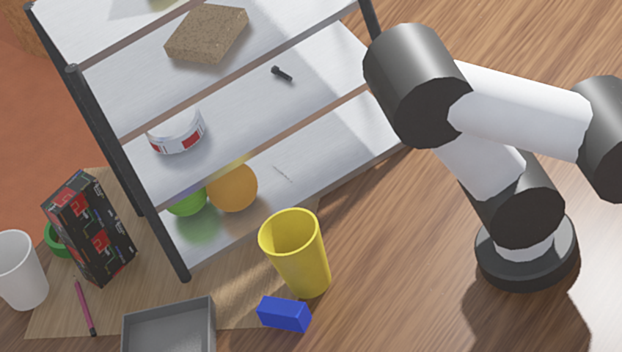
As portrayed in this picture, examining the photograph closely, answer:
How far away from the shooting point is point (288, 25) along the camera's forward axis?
2.03 meters

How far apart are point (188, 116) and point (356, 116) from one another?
29.2 centimetres

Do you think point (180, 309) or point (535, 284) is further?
point (180, 309)

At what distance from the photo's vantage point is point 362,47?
2168 millimetres

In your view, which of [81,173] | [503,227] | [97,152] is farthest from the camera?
[97,152]

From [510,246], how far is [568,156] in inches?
8.50

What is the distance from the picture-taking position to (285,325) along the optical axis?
2030 millimetres

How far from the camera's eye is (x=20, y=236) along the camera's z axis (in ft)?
7.21

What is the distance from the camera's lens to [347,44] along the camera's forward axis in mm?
2182

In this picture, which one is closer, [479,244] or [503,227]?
[503,227]

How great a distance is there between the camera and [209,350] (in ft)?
6.62

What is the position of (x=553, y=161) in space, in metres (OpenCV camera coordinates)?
(0.346, -0.020, 2.113)

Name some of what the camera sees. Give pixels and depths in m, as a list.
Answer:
- bolt [280,72]: 2.166 m
- cup [20,271]: 2.148 m

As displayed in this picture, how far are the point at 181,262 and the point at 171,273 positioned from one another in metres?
0.06

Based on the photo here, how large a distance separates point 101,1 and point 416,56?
1.551 feet

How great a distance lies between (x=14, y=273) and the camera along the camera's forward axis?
2142mm

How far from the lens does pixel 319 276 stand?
2039mm

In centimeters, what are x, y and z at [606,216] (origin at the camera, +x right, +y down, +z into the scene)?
(40.3, 5.5, 201.4)
